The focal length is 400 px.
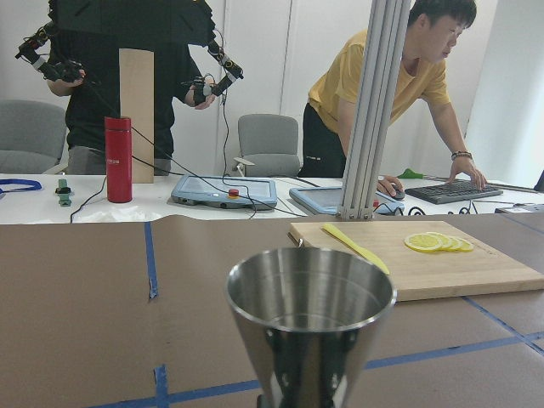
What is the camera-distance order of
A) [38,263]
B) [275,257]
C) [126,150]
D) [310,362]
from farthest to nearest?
[126,150]
[38,263]
[275,257]
[310,362]

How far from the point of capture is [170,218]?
0.70 meters

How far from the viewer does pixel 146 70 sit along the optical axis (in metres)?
1.15

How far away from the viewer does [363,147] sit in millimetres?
732

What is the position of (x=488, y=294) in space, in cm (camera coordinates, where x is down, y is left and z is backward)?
(12.3, -30.1, -55.0)

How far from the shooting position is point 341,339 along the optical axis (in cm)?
16.6

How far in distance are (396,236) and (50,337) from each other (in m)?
0.53

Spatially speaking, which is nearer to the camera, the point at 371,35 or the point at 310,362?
the point at 310,362

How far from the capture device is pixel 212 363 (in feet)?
1.21

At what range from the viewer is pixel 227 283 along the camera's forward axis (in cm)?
18.7

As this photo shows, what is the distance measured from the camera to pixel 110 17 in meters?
1.08

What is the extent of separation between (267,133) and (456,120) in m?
1.13

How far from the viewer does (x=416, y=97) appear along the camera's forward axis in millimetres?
1744

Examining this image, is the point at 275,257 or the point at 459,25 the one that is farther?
the point at 459,25

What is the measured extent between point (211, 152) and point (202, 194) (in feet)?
5.04

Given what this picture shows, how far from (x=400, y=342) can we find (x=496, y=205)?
3.824 ft

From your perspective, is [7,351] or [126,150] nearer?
[7,351]

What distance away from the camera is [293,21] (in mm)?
2510

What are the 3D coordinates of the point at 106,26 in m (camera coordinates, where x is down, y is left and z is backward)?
(-0.494, 0.456, -1.085)

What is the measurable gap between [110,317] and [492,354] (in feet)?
1.35

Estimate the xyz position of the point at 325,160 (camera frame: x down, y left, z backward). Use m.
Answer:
(-0.218, -0.250, -1.877)

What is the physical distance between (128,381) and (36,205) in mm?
804

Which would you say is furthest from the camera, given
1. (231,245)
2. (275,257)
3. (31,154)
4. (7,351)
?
(31,154)
